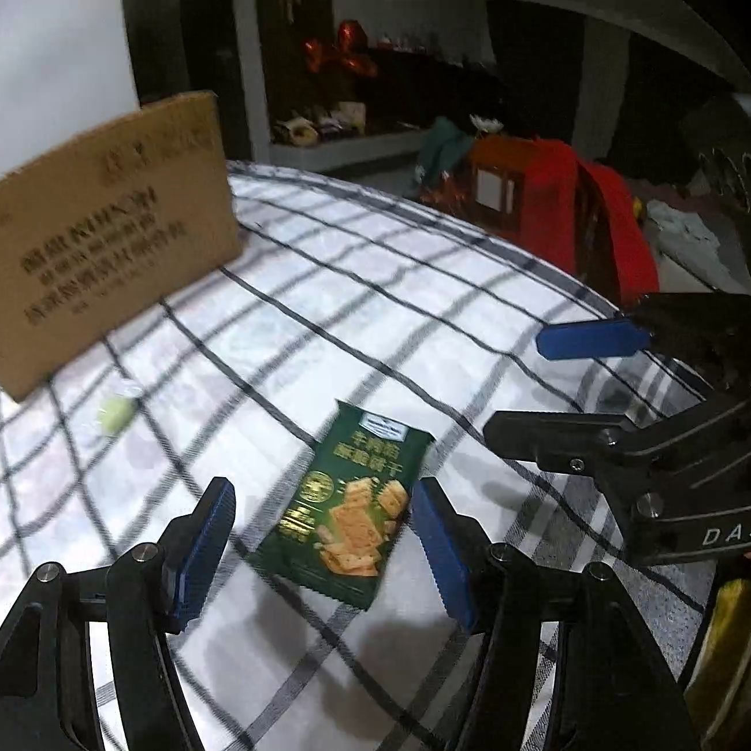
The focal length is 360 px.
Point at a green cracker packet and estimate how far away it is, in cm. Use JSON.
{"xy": [332, 541], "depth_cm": 13.2}
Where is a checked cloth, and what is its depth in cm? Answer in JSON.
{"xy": [374, 301], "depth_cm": 23.9}
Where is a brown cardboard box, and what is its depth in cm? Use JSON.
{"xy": [123, 215], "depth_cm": 18.9}
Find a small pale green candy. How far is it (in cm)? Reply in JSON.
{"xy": [117, 410], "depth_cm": 18.0}
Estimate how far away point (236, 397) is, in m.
0.193
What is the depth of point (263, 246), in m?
0.299
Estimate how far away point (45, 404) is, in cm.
19.9
